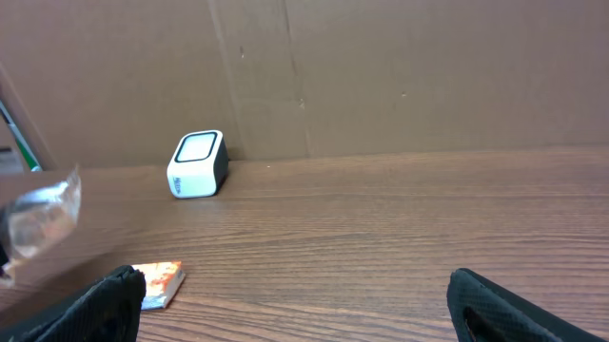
Q1. sideways offset the packet near (39, 218) vs gripper
In cm, please.
A1. Left by 25.0 centimeters.

Q2. how far forward must the claw go to be level with the packet near (39, 218)
In cm, please.
A2. 17.2 centimeters.

